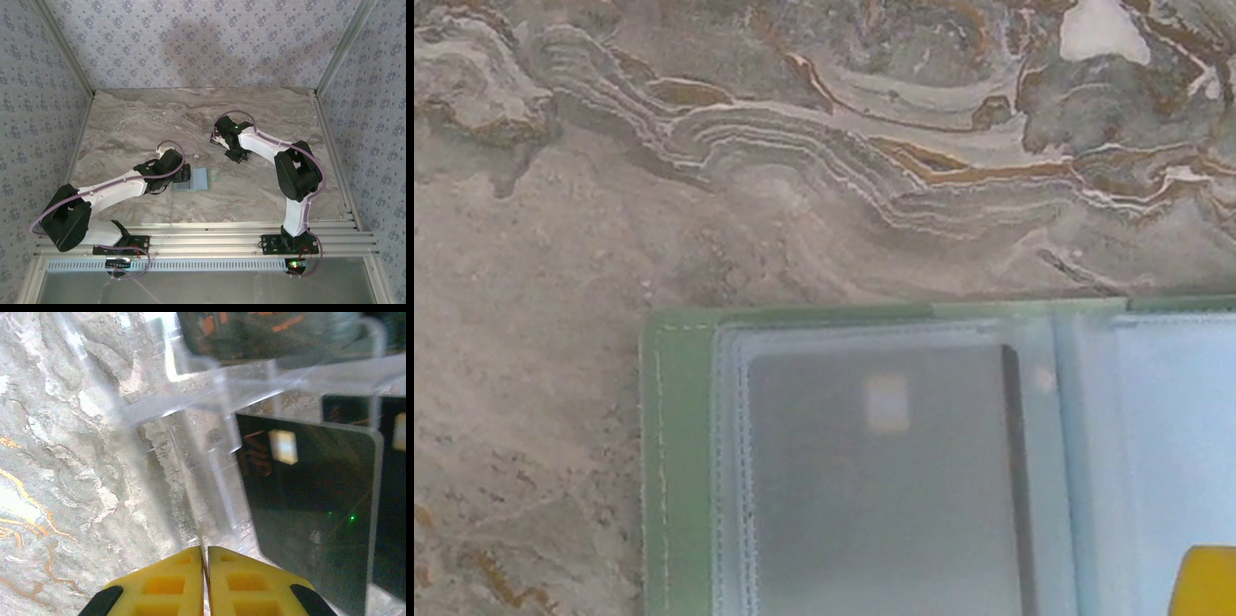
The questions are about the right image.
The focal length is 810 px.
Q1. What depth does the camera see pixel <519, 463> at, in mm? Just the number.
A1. 148

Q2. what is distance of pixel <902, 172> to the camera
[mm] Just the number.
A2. 170

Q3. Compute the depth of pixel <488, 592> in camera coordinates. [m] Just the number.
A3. 0.144

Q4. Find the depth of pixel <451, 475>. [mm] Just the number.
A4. 145

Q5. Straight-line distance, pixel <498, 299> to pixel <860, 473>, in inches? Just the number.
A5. 3.1

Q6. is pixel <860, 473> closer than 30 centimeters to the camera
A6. yes

